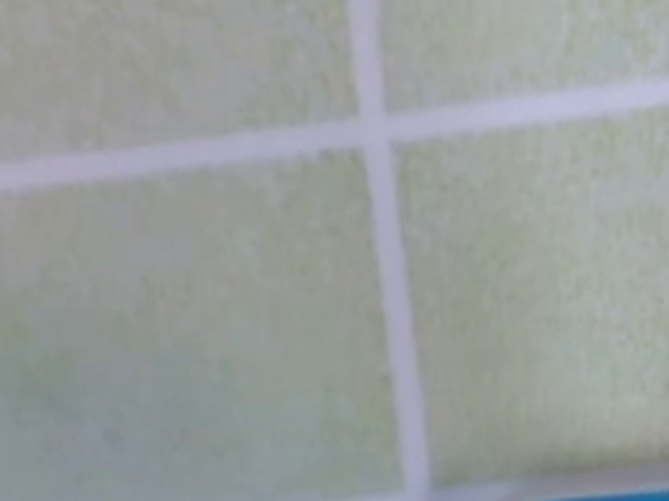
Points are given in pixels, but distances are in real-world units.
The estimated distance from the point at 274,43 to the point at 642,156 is 3.8 centimeters.
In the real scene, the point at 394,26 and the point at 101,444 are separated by 5.2 centimeters, point to point.
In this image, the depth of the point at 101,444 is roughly 15.5 centimeters.
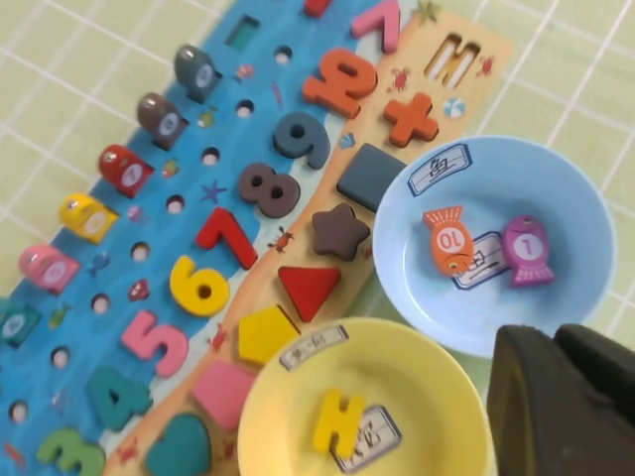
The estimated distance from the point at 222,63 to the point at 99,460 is 25.6 centimeters.
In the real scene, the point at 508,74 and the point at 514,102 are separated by 2.0 centimeters, point to point.
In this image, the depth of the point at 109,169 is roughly 35.5 centimeters.
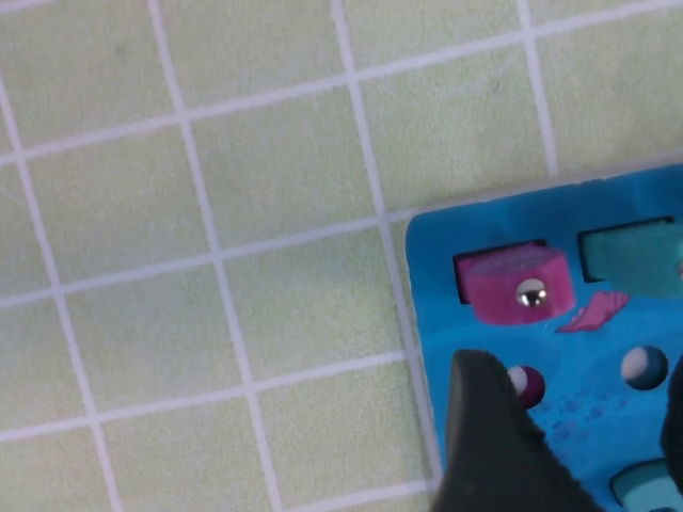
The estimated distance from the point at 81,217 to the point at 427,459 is 13.7 centimeters.
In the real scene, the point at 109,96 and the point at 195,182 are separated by 3.2 centimeters, point to point.
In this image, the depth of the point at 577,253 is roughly 16.8 centimeters.
